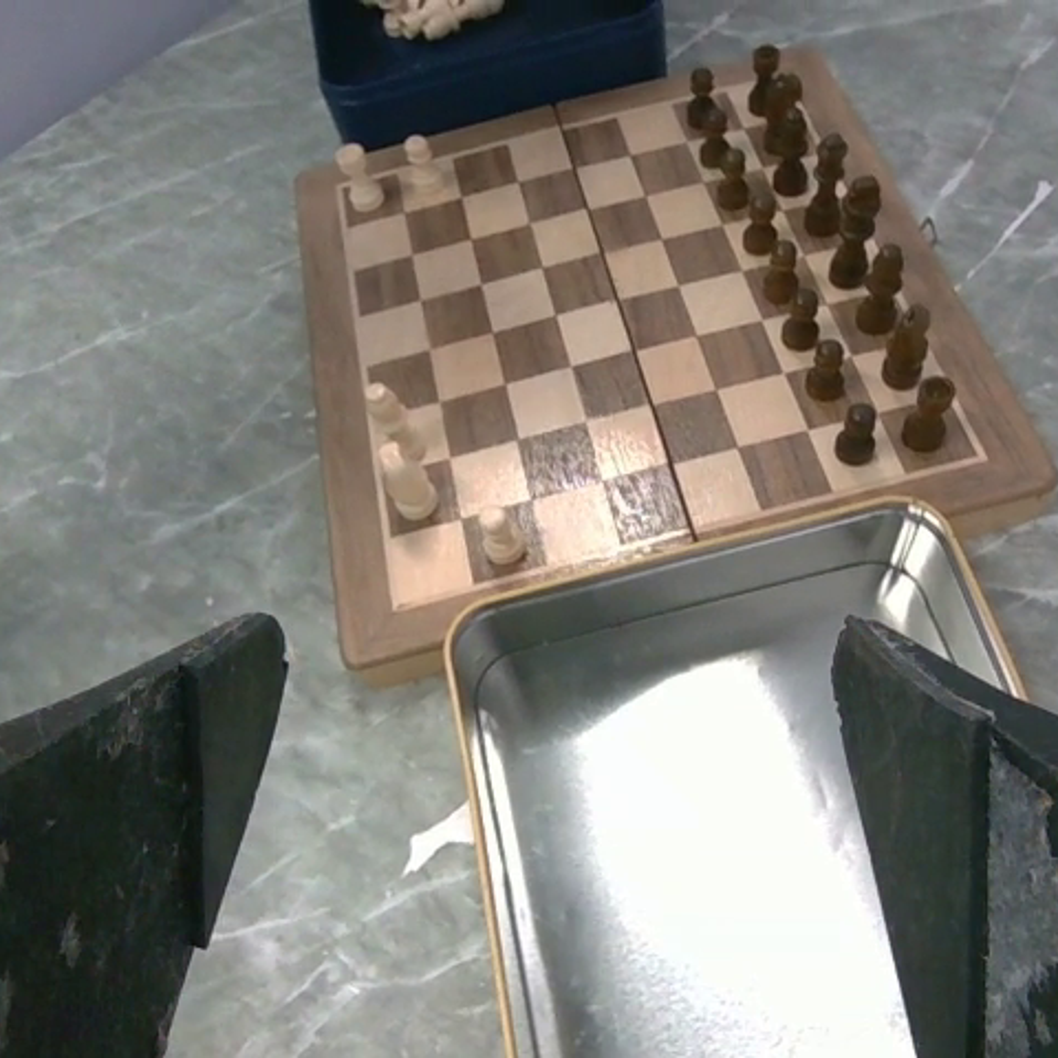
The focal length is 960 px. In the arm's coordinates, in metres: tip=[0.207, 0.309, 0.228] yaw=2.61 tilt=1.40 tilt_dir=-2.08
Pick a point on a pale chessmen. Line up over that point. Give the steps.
Pale chessmen: pixel (351, 159)
Where the gripper would land: (645, 889)
Error right in the picture ≈ -0.131 m
Error up in the picture ≈ 0.325 m
Picture right, in the arm's axes = (cos(yaw), sin(yaw)) = (cos(2.61), sin(2.61)) = (-0.862, 0.507)
Picture up, in the arm's axes = (-sin(yaw), cos(yaw)) = (-0.507, -0.862)
Move = error right × picture right + error up × picture up = -0.131 × (-0.862, 0.507) + 0.325 × (-0.507, -0.862) = (-0.052, -0.347) m
Goal = tip + move = (0.207, 0.309) + (-0.052, -0.347) = (0.155, -0.038) m
Distance to move = √((-0.052)² + (-0.347)²) = 0.351 m
Lined up before moving (within 0.02 m)? 0.351 ≥ 0.02, so no
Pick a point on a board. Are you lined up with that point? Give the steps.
Board: pixel (538, 296)
Where the gripper would land: (645, 889)
Error right in the picture ≈ -0.042 m
Error up in the picture ≈ 0.256 m
Picture right, in the arm's axes = (cos(yaw), sin(yaw)) = (cos(2.61), sin(2.61)) = (-0.862, 0.507)
Picture up, in the arm's axes = (-sin(yaw), cos(yaw)) = (-0.507, -0.862)
Move = error right × picture right + error up × picture up = -0.042 × (-0.862, 0.507) + 0.256 × (-0.507, -0.862) = (-0.094, -0.242) m
Goal = tip + move = (0.207, 0.309) + (-0.094, -0.242) = (0.113, 0.067) m
Distance to move = √((-0.094)² + (-0.242)²) = 0.260 m
Lined up (within 0.02 m)? 0.260 ≥ 0.02, so no
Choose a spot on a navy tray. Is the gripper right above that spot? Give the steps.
Navy tray: pixel (558, 49)
Where the gripper would land: (645, 889)
Error right in the picture ≈ -0.032 m
Error up in the picture ≈ 0.395 m
Picture right, in the arm's axes = (cos(yaw), sin(yaw)) = (cos(2.61), sin(2.61)) = (-0.862, 0.507)
Picture up, in the arm's axes = (-sin(yaw), cos(yaw)) = (-0.507, -0.862)
Move = error right × picture right + error up × picture up = -0.032 × (-0.862, 0.507) + 0.395 × (-0.507, -0.862) = (-0.173, -0.357) m
Goal = tip + move = (0.207, 0.309) + (-0.173, -0.357) = (0.034, -0.048) m
Distance to move = √((-0.173)² + (-0.357)²) = 0.397 m
Lined up (within 0.02 m)? 0.397 ≥ 0.02, so no
